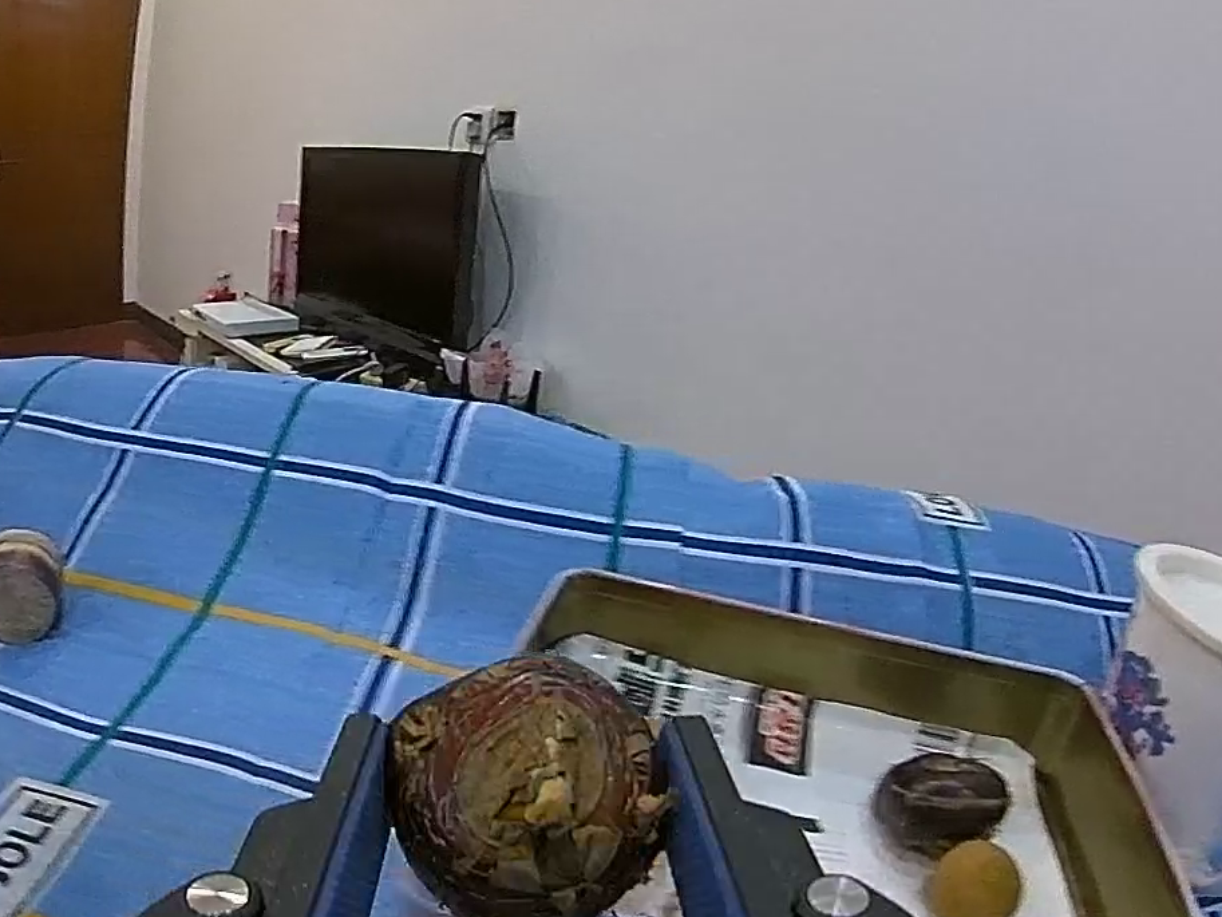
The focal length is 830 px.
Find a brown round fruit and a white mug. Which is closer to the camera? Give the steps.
Brown round fruit: pixel (528, 785), depth ≈ 10.0 cm
White mug: pixel (1197, 742), depth ≈ 19.0 cm
Compare the depths: 10.0 < 19.0
Closer to the camera: brown round fruit
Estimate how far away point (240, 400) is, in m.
0.38
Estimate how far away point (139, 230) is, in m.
3.90
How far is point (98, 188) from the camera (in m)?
3.78
